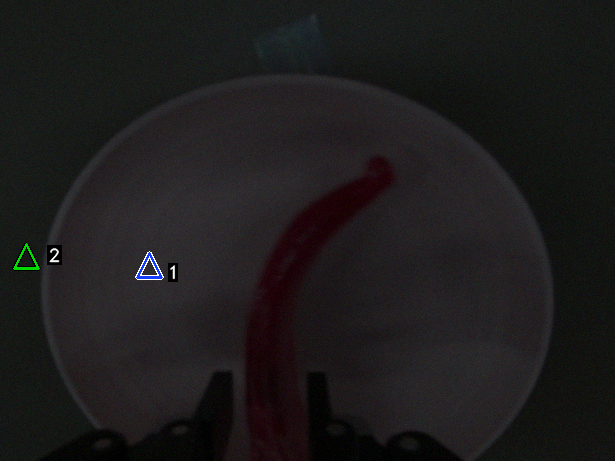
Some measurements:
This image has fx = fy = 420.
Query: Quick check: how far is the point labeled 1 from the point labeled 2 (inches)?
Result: about 2.3 in
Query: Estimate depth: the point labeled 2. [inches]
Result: about 7.1 in
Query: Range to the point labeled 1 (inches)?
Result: about 6.7 in
